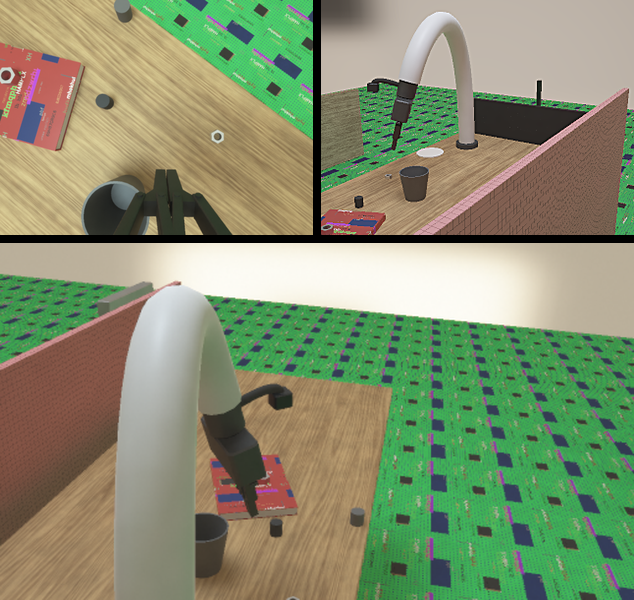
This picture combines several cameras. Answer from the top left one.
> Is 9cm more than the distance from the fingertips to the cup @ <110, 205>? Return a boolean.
False
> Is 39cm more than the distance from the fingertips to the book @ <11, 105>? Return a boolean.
True
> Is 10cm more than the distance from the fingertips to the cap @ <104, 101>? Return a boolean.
False
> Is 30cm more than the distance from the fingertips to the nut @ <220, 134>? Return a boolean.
True
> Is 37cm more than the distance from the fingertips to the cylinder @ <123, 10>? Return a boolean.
True
